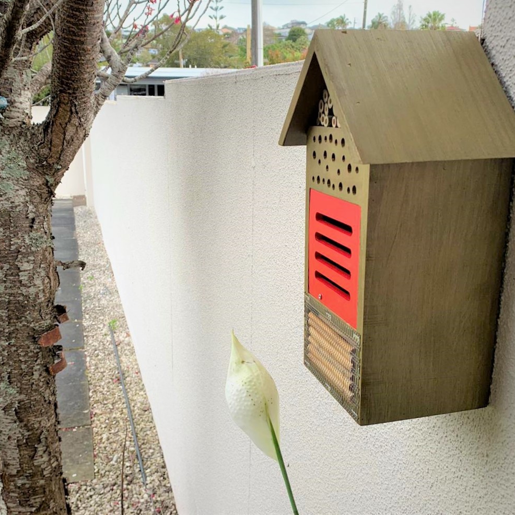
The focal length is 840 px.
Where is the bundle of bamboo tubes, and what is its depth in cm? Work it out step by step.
Position in the image: (326, 111)
Endpoints: (324, 89), (327, 127)
Size in pixels = sqrt((327 - 324)**2 + (127 - 89)**2) = 38 px
True size ~ 3.2 cm
Distance = focal length * true size / size in pixels = 840 * 3.2 / 38 = 70.7 cm
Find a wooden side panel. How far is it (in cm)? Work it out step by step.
Position in the image: (433, 285)
Endpoints: (415, 417), (448, 163)
Size in pixels = sqrt((448 - 415)**2 + (417 - 163)**2) = 256 px
True size ~ 20.1 cm
Distance = focal length * true size / size in pixels = 840 * 20.1 / 256 = 66.0 cm
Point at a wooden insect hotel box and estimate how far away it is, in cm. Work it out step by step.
Position in the image: (404, 217)
Endpoints: (400, 33), (407, 418)
Size in pixels = sqrt((407 - 400)**2 + (418 - 33)**2) = 385 px
True size ~ 30.3 cm
Distance = focal length * true size / size in pixels = 840 * 30.3 / 385 = 66.1 cm
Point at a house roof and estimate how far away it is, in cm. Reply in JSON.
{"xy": [407, 97], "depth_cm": 64.4}
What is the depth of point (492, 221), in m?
0.656
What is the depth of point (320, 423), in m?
0.951
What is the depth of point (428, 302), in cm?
66.5
